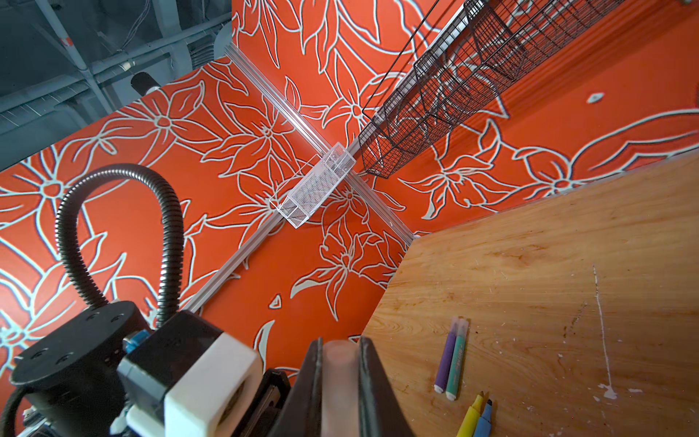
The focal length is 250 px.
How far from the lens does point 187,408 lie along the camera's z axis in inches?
3.43

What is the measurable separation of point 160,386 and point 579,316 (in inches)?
18.60

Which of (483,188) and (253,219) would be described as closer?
(483,188)

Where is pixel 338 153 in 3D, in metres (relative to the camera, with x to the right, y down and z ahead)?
(-0.011, -0.174, 0.786)

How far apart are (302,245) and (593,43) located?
0.762m

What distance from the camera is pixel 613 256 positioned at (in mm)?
355

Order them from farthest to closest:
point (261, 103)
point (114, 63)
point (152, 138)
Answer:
point (114, 63)
point (261, 103)
point (152, 138)

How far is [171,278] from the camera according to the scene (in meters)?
0.133

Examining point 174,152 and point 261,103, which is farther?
point 261,103

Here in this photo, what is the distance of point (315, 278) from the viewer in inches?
31.33

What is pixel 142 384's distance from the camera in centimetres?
9.3

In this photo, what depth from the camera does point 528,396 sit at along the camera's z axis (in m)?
0.318

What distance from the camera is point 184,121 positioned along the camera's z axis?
2.490 feet

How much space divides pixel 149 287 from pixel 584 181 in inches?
40.29

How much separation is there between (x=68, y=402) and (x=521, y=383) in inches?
18.16

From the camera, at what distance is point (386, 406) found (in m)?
0.062

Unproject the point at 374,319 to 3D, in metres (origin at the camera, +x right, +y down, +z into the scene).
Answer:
(0.102, 0.311, 0.750)
